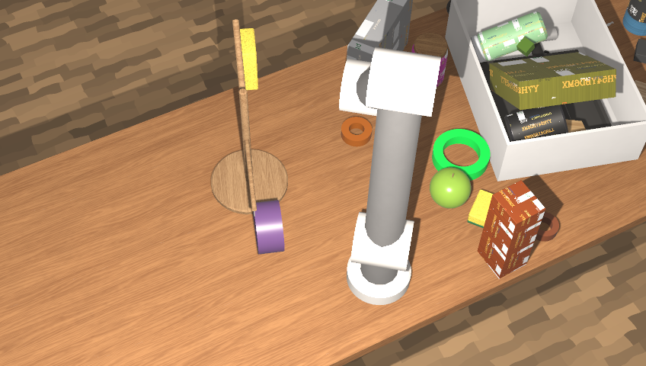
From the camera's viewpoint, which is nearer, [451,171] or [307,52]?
[451,171]

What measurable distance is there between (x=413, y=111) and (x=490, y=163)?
612 millimetres

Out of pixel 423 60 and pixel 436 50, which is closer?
pixel 423 60

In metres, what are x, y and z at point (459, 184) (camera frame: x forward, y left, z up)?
(1.958, -0.263, -0.004)

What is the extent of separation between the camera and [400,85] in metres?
1.477

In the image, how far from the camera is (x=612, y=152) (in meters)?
2.049

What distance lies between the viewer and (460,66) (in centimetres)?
218.9

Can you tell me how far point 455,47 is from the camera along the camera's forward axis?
2.201 m

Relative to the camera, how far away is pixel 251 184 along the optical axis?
1.842 metres

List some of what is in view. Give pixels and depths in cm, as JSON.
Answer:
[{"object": "box", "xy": [510, 229], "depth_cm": 179.2}]

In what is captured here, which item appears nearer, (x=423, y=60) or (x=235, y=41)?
(x=423, y=60)

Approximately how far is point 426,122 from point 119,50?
5.320 ft

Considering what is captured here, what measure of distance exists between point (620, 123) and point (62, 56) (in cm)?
200.0

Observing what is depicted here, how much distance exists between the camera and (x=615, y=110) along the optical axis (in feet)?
7.037

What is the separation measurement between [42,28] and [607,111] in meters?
2.094

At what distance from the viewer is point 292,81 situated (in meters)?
2.194

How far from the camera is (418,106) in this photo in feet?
4.886

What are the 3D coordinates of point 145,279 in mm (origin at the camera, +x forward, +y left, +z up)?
(1908, 333, -180)
